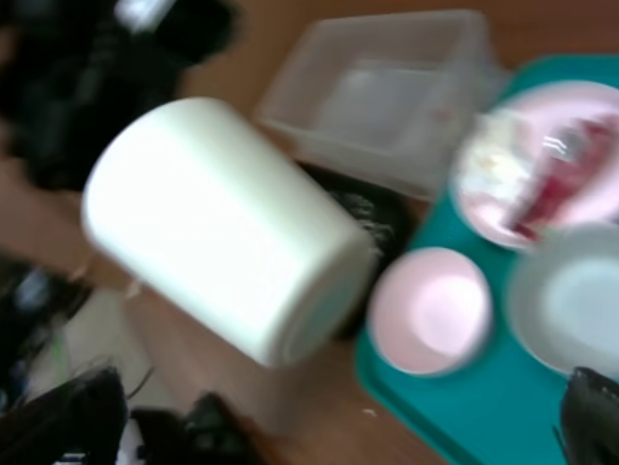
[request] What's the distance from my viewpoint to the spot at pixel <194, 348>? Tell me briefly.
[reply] About 731 millimetres from the camera.
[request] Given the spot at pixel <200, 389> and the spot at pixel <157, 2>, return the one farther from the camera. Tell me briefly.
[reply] The spot at pixel <200, 389> is further away.
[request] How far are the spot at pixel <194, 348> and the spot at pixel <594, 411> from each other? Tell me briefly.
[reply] It comes to 705 millimetres.
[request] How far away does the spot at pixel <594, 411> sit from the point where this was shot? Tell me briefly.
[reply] Somewhere near 80 millimetres.
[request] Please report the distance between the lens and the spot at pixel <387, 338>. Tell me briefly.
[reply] Somewhere near 446 millimetres.
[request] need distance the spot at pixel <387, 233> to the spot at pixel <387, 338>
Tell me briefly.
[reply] Close to 138 millimetres.
